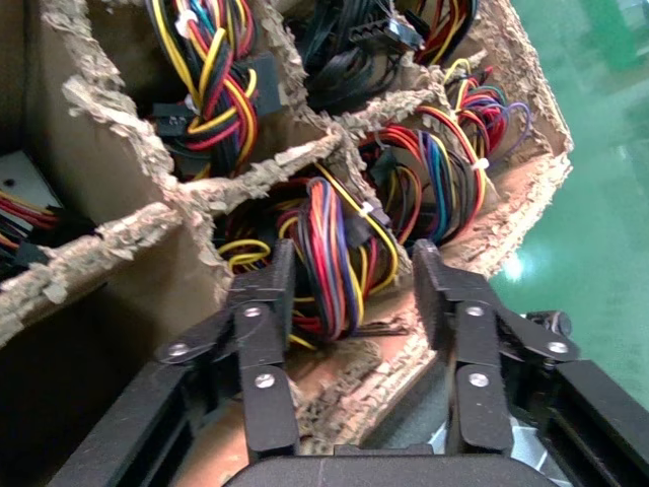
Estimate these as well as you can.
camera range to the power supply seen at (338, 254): 18.4 centimeters
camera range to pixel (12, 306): 12.0 centimeters
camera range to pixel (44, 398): 31.3 centimeters
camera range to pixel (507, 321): 11.1 centimeters
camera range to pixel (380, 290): 22.2 centimeters
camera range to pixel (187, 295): 17.8 centimeters
